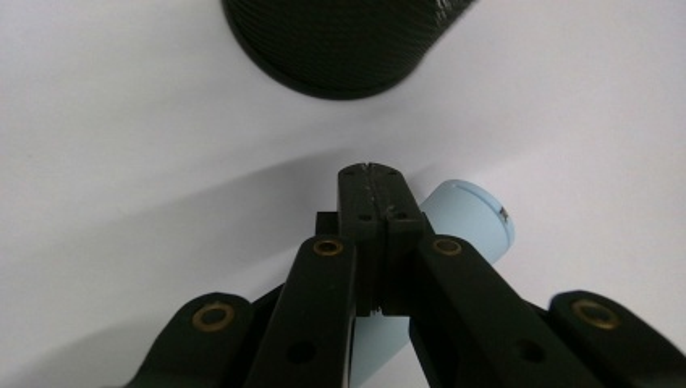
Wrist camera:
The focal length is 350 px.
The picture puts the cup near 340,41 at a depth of 99 millimeters.
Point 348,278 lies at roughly 63 millimeters from the camera.
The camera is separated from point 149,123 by 115 millimeters.
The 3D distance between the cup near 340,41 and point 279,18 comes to 18 millimeters.
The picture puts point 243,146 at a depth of 121 millimeters.
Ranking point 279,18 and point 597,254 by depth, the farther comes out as point 597,254.
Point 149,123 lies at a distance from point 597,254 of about 185 millimeters.
